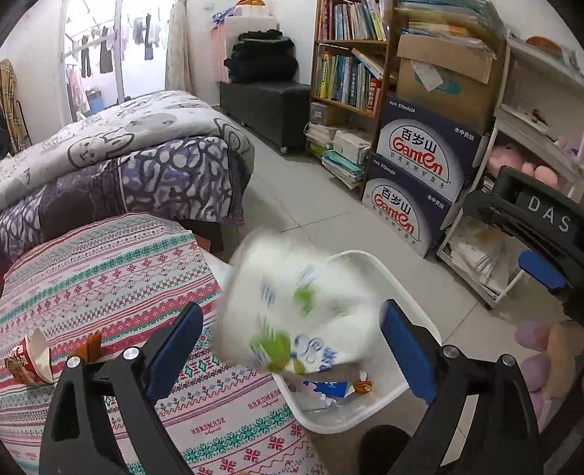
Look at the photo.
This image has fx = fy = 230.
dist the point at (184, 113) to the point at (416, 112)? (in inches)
approx. 27.9 inches
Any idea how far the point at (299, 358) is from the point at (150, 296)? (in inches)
approx. 11.1 inches
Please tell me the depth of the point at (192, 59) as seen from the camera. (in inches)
approx. 64.8 inches
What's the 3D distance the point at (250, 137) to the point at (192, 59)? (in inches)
approx. 50.1 inches
